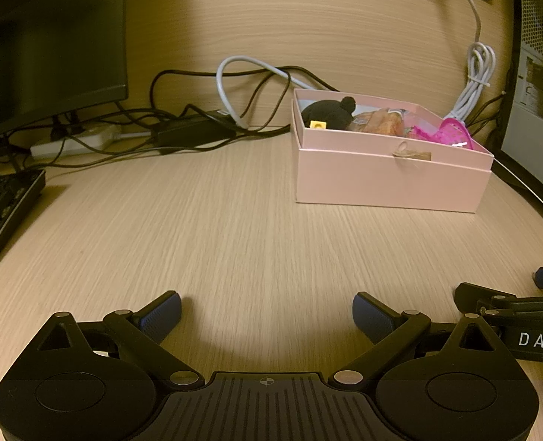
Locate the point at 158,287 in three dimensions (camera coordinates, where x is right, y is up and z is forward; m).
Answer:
(-0.071, -0.042, 0.163)

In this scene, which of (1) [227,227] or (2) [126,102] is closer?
(1) [227,227]

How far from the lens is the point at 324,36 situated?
330mm

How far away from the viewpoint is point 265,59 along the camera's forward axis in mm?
352

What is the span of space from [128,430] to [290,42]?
0.423m

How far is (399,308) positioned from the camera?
153 millimetres

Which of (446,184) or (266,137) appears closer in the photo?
(446,184)

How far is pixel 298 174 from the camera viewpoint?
0.743ft

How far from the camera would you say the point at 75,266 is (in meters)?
0.173

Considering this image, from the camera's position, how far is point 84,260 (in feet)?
0.584

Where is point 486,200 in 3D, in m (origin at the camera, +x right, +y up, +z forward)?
(0.260, 0.026, 0.265)

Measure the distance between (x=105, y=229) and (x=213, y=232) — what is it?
0.320 ft

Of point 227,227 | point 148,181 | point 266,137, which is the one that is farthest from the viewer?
point 266,137

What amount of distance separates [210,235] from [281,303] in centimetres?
7.9

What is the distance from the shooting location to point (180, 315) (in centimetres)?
14.1

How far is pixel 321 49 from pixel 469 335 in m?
0.391

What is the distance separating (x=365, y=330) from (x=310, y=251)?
0.263 ft

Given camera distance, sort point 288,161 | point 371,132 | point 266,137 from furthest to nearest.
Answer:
1. point 266,137
2. point 288,161
3. point 371,132

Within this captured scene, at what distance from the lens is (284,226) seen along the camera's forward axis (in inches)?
8.49

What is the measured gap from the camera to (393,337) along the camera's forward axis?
0.252ft

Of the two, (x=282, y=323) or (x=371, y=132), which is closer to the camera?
(x=282, y=323)

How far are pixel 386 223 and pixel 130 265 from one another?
20.4cm

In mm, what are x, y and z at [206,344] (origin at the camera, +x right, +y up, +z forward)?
(-34, -65, 134)
